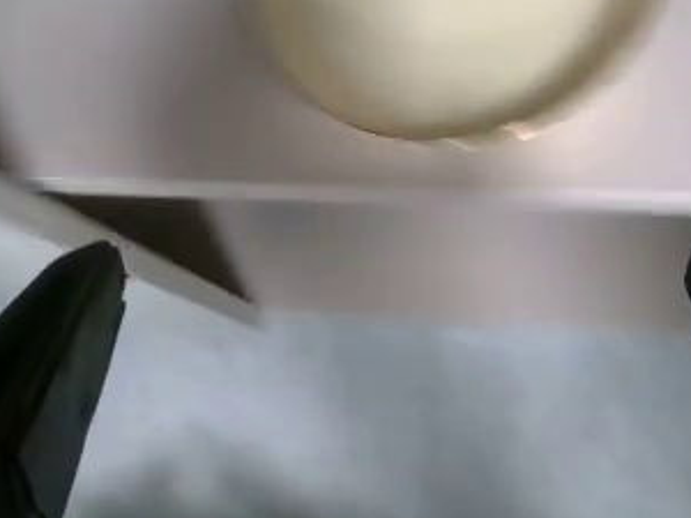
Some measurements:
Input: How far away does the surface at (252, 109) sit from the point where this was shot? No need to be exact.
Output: 30 cm
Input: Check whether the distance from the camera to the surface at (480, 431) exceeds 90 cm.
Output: no
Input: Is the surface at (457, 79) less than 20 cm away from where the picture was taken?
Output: no
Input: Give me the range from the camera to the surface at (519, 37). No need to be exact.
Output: 28 cm
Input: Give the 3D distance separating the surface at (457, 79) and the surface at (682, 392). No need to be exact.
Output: 39 cm
